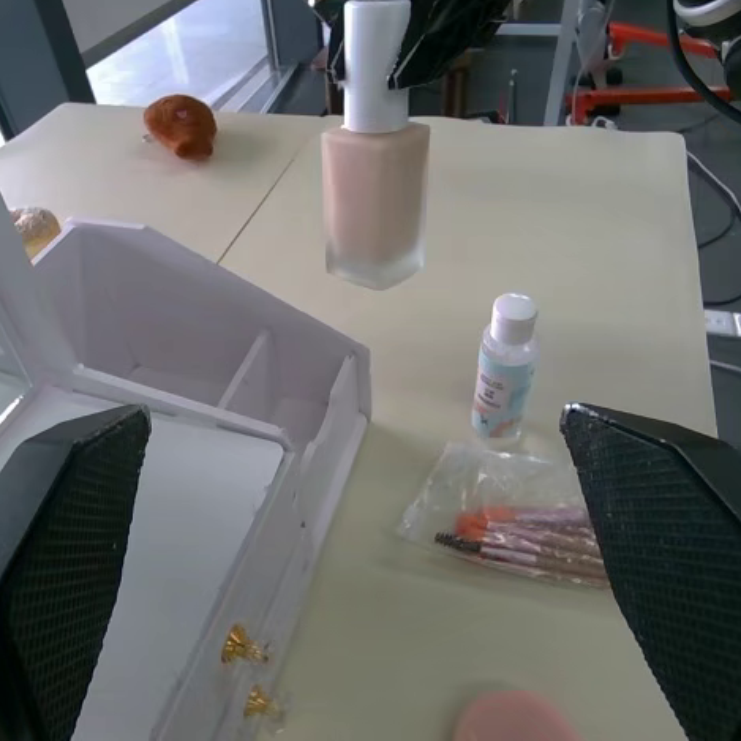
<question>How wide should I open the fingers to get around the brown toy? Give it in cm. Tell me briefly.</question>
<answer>8.4 centimeters or so.</answer>
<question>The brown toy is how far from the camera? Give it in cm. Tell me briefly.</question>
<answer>About 68.5 centimeters.</answer>
